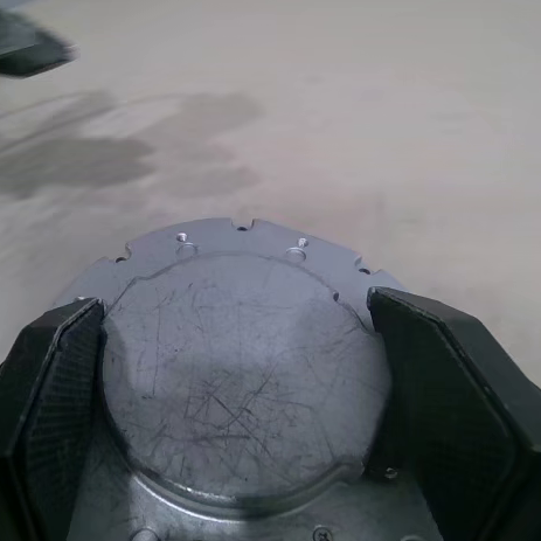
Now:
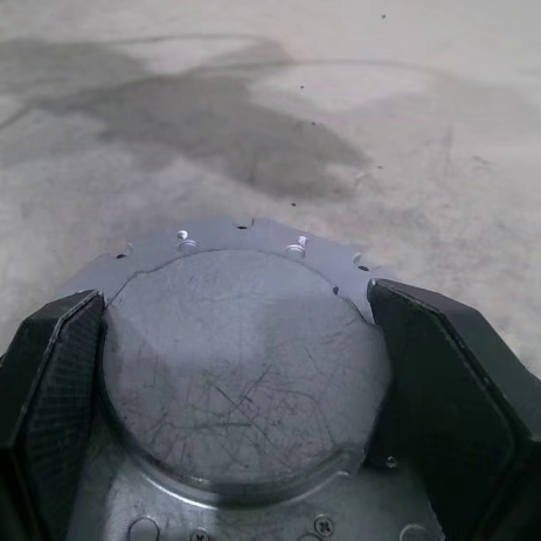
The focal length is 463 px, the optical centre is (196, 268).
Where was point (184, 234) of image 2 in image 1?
moved
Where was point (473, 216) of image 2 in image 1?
hidden
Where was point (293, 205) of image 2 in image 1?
hidden
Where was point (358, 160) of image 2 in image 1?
hidden
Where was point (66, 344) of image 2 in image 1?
on the gripper
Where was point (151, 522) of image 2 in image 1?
moved
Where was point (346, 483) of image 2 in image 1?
moved
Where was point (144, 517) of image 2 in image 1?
moved
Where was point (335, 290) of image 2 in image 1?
moved
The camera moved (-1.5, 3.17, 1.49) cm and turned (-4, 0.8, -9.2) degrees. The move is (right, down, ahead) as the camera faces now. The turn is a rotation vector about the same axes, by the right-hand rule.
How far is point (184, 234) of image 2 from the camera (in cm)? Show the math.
In image 1: it moved, so can't triangulate
Depth by eye ≈ 12.3 cm
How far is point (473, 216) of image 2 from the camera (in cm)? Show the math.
In image 1: hidden, so can't triangulate
Depth by eye ≈ 16.1 cm
